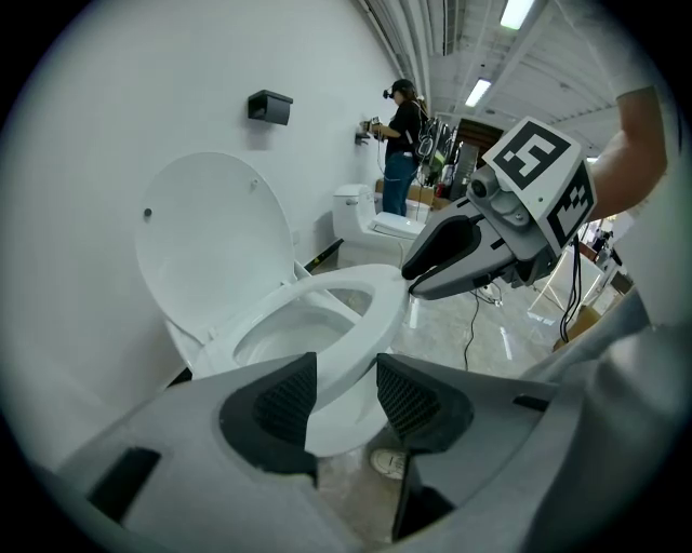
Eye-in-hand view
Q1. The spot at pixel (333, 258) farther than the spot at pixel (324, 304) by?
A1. Around 109.7 cm.

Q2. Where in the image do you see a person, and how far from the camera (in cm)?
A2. (400, 150), 112.0 cm

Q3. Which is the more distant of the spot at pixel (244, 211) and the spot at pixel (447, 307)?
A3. The spot at pixel (447, 307).

